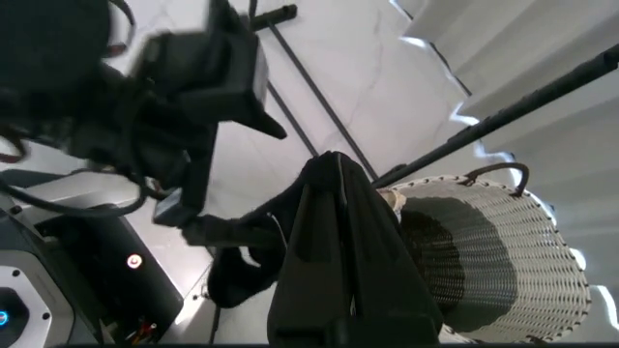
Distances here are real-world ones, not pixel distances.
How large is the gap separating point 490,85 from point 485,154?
0.903 feet

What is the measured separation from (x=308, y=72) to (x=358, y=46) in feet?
0.868

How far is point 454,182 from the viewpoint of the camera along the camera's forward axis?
25.24 inches

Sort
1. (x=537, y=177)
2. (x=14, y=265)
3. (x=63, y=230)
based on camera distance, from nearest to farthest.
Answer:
(x=14, y=265) → (x=63, y=230) → (x=537, y=177)

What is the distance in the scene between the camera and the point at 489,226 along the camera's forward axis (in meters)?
0.809

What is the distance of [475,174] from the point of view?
2.075 ft

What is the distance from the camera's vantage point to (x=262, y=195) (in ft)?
3.207

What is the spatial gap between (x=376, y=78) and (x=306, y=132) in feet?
1.298

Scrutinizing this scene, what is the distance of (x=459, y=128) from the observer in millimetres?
1286

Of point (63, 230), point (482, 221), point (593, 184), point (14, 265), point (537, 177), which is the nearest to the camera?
point (14, 265)

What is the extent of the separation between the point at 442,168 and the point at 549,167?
416mm

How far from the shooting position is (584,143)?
1067 mm

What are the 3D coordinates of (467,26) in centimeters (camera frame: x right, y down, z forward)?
(61.9, -57.3, 120.1)

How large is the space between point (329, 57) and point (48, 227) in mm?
999

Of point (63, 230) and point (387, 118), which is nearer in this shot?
point (63, 230)

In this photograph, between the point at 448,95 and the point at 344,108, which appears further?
the point at 448,95

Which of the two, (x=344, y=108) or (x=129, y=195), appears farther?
(x=344, y=108)

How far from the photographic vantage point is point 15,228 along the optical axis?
0.369 metres

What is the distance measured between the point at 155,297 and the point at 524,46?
1.338 meters

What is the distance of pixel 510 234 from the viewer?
2.531 ft

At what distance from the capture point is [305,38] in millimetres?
1185

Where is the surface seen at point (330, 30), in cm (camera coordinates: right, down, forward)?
(8.9, -56.9, 123.1)

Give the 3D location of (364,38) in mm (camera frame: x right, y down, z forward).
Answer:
(230, -555, 1270)
